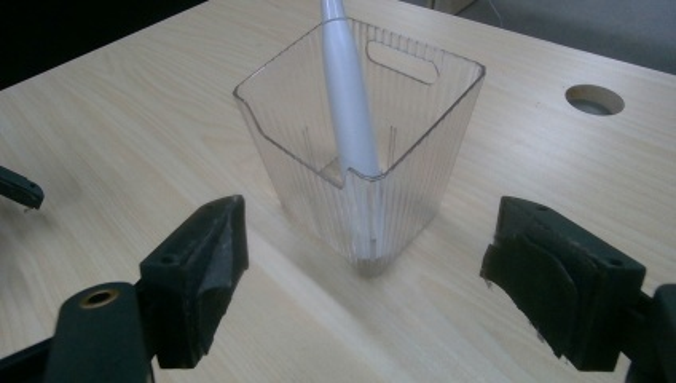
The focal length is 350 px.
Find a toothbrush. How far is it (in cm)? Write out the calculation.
Location: (348, 96)
Opposite edges: (327, 91), (365, 85)
Apparent size = √((365 − 327)² + (91 − 85)²) = 38 px
Actual size ≈ 2.3 cm
Depth = focal length × actual size ÷ apparent size = 350 × 2.3 ÷ 38 = 21.2 cm
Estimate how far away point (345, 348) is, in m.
0.206
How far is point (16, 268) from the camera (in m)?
0.258
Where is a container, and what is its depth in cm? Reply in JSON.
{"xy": [416, 192], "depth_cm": 19.3}
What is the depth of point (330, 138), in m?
0.278
